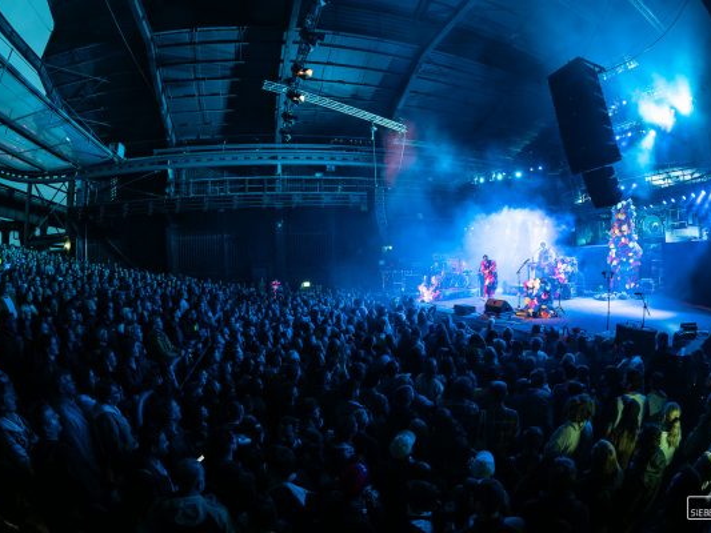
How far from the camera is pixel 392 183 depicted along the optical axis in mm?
19794

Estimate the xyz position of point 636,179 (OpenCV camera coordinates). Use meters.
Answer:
(11.46, -3.56, 14.95)

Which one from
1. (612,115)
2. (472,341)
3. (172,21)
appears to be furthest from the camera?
(612,115)

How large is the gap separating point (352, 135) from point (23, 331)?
16.2 meters

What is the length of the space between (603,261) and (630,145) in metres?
4.89

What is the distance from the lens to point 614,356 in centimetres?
574

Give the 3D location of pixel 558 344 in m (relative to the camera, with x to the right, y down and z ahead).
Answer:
(3.21, 1.24, 5.84)

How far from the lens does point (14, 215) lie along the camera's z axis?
2655cm

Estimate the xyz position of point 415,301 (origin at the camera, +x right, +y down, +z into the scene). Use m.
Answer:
(2.53, 1.48, 15.60)

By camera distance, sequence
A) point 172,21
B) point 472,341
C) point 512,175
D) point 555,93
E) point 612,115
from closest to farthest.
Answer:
point 472,341
point 555,93
point 172,21
point 612,115
point 512,175

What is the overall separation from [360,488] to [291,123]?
14709 mm

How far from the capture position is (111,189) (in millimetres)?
21209

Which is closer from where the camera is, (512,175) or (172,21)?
(172,21)

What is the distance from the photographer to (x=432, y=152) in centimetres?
1949

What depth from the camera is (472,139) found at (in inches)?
780

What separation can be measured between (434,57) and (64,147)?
16.4 m

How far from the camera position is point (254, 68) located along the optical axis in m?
14.8

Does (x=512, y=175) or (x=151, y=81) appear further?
(x=512, y=175)

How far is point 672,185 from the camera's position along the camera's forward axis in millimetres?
12767

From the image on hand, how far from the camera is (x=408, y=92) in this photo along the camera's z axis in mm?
16162

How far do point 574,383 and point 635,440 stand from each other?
661 millimetres

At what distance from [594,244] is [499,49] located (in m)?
9.51

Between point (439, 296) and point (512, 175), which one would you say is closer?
point (439, 296)
